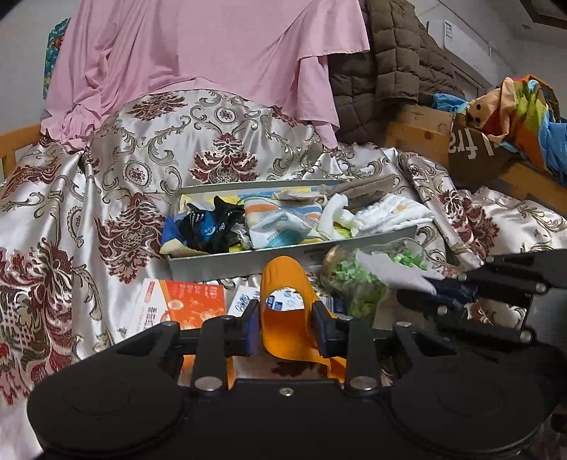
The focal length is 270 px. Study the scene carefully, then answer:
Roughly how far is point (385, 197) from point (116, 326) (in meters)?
0.427

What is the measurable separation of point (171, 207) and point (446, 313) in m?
0.407

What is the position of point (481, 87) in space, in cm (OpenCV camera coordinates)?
(158.1, -127.4, 142.8)

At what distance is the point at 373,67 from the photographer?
0.703 m

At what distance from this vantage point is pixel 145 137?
496mm

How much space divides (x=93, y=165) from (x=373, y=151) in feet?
2.315

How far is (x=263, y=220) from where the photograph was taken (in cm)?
30.3

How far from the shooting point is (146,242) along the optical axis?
0.308 meters

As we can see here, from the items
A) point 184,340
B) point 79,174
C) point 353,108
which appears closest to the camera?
point 184,340

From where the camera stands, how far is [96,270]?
0.231 m

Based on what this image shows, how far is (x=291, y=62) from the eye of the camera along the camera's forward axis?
0.858m

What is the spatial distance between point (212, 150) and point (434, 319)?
0.560 m

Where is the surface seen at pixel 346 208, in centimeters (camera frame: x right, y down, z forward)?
(9.9, -5.9, 42.8)

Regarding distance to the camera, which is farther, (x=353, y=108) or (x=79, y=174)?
(x=353, y=108)

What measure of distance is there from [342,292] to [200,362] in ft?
0.703

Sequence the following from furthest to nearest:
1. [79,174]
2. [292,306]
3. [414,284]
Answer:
[79,174]
[414,284]
[292,306]

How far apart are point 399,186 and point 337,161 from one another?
0.278 meters

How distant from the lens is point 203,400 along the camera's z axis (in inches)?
2.10

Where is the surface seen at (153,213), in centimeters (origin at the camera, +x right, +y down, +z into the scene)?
(-20.6, -4.8, 37.1)

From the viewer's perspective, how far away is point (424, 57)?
2.265 ft

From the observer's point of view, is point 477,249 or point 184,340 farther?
point 477,249

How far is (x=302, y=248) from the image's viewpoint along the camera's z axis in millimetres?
311

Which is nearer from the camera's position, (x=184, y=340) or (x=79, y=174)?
(x=184, y=340)
